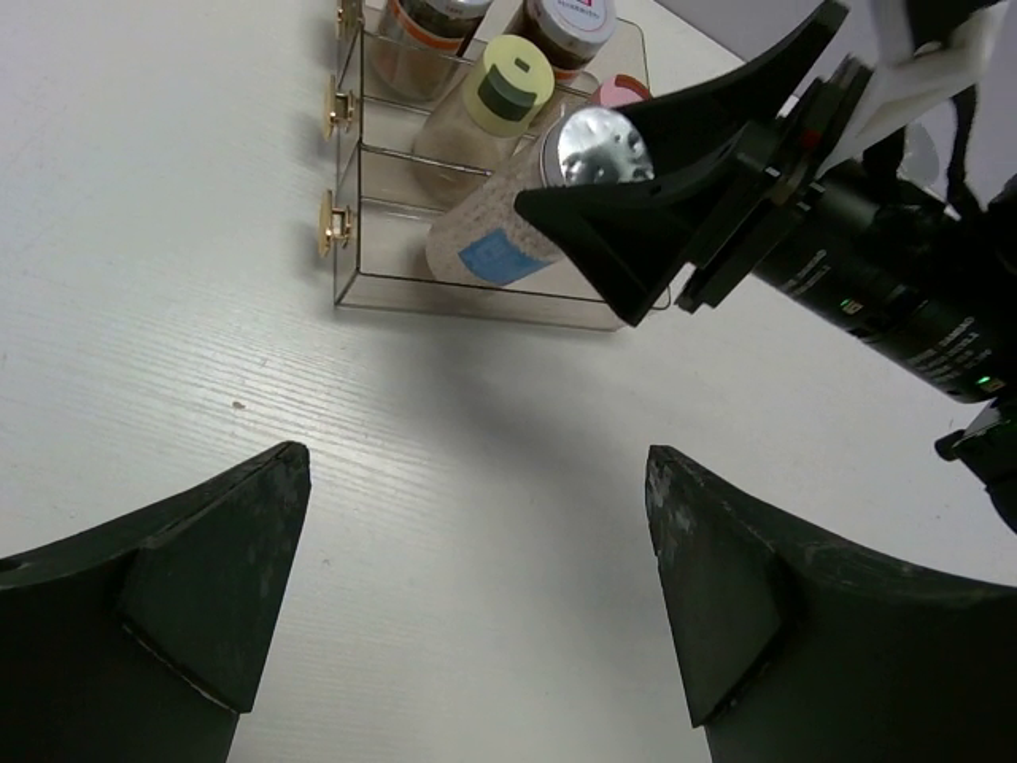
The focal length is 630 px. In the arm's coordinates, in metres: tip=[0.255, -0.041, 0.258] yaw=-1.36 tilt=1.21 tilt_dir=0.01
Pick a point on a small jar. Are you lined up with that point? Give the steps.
Small jar: at (569, 30)
Spot straight below the gripper: (293, 520)
Gap right in the image ≈ 0.126 m
Gap up in the image ≈ 0.306 m
Image right, in the arm's axes = (cos(yaw), sin(yaw)) = (cos(-1.36), sin(-1.36)) = (0.209, -0.978)
Image up, in the arm's axes = (-sin(yaw), cos(yaw)) = (0.978, 0.209)
Move = gap right * image right + gap up * image up = 0.126 * (0.209, -0.978) + 0.306 * (0.978, 0.209) = (0.326, -0.059) m
Goal = tip + move = (0.255, -0.041) + (0.326, -0.059) = (0.581, -0.100) m
Distance to move = sqrt(0.326^2 + (-0.059)^2) = 0.331 m
Lined up (within 0.02 m)? 0.331 >= 0.02, so no
